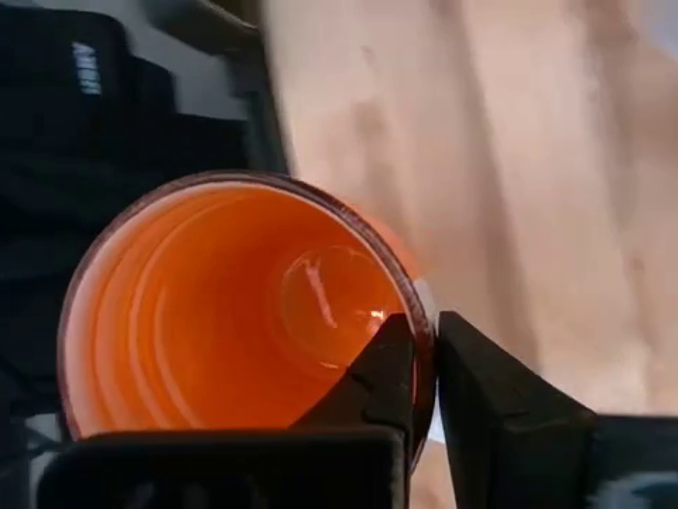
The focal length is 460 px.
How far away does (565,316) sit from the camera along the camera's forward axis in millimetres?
177

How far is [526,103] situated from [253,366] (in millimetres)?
145

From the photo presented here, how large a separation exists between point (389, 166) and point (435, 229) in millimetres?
36

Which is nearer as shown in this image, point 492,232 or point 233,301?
point 233,301

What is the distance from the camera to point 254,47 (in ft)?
0.75

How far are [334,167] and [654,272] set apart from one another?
142 millimetres

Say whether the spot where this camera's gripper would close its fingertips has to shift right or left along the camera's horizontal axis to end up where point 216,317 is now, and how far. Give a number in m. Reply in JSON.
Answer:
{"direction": "left", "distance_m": 0.057}

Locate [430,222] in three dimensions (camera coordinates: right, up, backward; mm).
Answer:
(40, 14, -200)

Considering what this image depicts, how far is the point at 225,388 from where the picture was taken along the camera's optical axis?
0.457ft

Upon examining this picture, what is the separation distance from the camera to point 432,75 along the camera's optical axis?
198mm

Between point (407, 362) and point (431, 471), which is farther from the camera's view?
point (431, 471)

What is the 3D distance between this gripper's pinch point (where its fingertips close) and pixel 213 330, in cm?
6.7

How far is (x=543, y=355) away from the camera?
18.1cm

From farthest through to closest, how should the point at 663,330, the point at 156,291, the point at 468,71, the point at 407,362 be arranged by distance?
the point at 468,71 > the point at 663,330 > the point at 156,291 > the point at 407,362

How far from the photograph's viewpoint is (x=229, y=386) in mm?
140

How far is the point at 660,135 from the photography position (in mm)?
161

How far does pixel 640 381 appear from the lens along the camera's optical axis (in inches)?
6.53

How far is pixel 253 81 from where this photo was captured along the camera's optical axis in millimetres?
235

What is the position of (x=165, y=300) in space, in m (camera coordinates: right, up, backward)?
(-0.049, -0.013, -0.134)

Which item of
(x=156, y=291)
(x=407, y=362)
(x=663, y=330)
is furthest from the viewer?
(x=663, y=330)

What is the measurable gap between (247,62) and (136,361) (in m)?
0.16

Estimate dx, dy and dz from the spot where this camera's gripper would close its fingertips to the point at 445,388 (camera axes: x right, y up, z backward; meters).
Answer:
(0.000, -0.006, 0.024)

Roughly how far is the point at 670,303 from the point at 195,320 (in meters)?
0.17

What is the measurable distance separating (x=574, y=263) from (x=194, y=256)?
141mm

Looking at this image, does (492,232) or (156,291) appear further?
(492,232)

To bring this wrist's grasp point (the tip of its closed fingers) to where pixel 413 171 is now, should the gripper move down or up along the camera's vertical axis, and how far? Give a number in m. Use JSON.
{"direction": "up", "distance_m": 0.056}

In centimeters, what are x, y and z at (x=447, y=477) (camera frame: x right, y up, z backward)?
(4.9, -10.0, -20.2)
